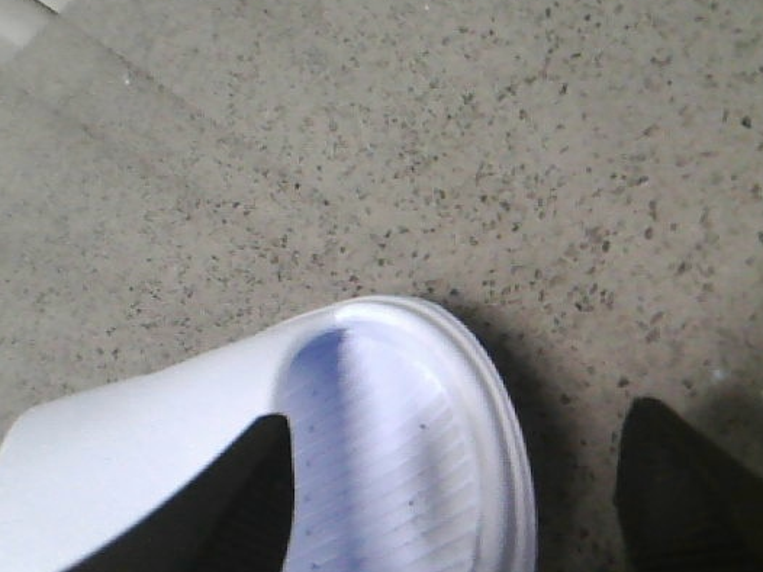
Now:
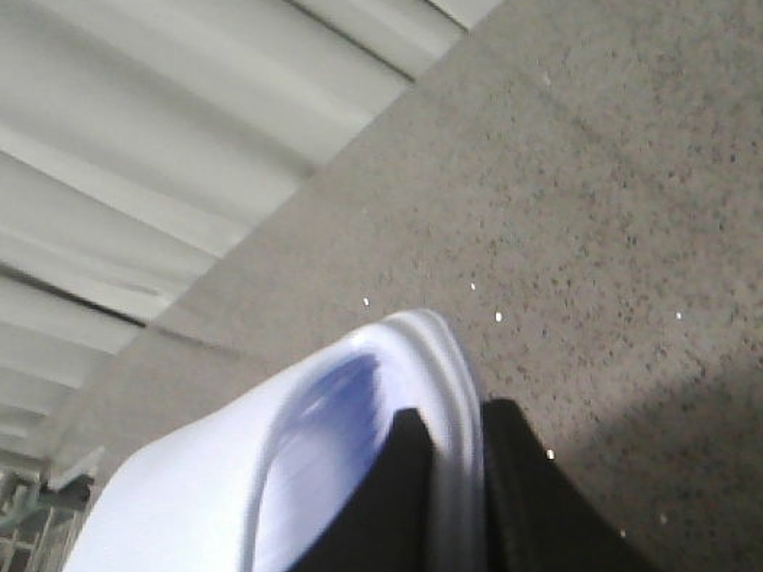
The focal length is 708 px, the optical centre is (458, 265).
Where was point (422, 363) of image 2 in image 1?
moved
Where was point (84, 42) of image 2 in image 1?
out of view
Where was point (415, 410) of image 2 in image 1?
moved
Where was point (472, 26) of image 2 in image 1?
[62, 9]
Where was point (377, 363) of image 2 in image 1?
moved
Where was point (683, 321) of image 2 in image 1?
hidden
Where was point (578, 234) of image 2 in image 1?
[134, 281]
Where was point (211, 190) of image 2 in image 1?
out of view
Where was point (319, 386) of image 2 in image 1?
moved
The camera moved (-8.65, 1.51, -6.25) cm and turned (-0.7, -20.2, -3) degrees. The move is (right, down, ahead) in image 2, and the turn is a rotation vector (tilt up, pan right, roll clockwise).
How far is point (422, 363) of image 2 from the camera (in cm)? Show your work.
In image 1: it moved, so can't triangulate
Estimated depth: about 11.1 cm
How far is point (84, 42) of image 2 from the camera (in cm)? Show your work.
In image 1: out of view, so can't triangulate
Estimated depth: about 64.7 cm
